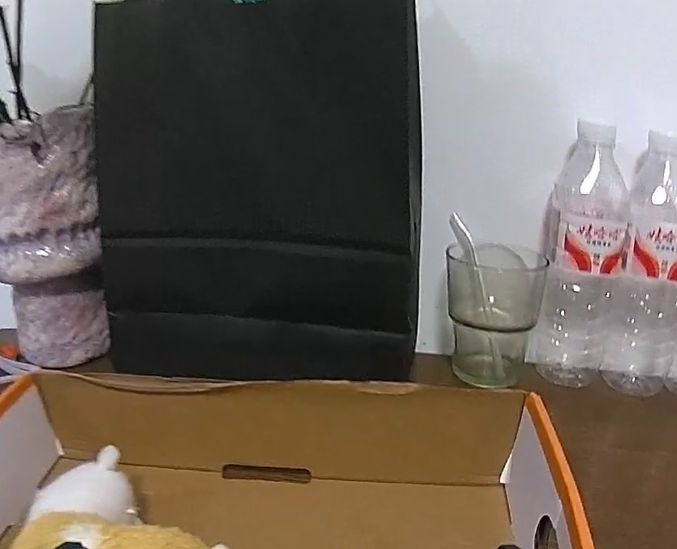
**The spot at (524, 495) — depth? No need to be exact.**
About 32 cm.

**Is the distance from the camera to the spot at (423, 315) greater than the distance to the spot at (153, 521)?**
Yes.

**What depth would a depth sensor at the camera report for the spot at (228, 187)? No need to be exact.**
About 45 cm.

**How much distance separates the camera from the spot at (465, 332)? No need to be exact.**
About 50 cm.

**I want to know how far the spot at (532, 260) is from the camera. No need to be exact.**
About 52 cm.

